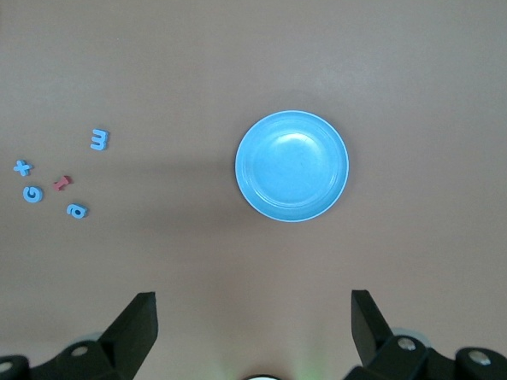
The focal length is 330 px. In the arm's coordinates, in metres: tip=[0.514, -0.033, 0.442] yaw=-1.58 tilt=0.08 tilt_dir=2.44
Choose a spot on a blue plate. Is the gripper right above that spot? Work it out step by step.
Blue plate: pixel (291, 157)
Where the gripper would land: (279, 165)
Offset right in the picture: about 0.022 m
Offset up in the picture: about 0.014 m
Picture right, in the arm's axes = (cos(yaw), sin(yaw)) = (cos(-1.58), sin(-1.58)) = (-0.009, -1.000)
Picture up, in the arm's axes = (-sin(yaw), cos(yaw)) = (1.000, -0.009)
Move = offset right * picture right + offset up * picture up = 0.022 * (-0.009, -1.000) + 0.014 * (1.000, -0.009) = (0.014, -0.022) m
Goal = tip + move = (0.514, -0.033) + (0.014, -0.022) = (0.528, -0.055) m
Distance to move = sqrt(0.014^2 + (-0.022)^2) = 0.026 m
Lined up (within 0.02 m)? 0.026 >= 0.02, so no
